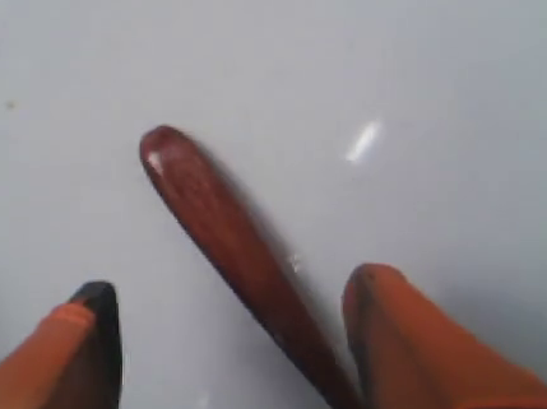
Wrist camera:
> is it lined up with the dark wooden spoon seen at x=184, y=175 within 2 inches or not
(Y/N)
Y.
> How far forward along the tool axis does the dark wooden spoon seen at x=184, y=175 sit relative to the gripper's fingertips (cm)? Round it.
Estimated 4 centimetres.
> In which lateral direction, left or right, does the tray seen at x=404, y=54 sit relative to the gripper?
Looks like right.
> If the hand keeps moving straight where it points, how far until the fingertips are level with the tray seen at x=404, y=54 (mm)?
The tray seen at x=404, y=54: 48 millimetres.
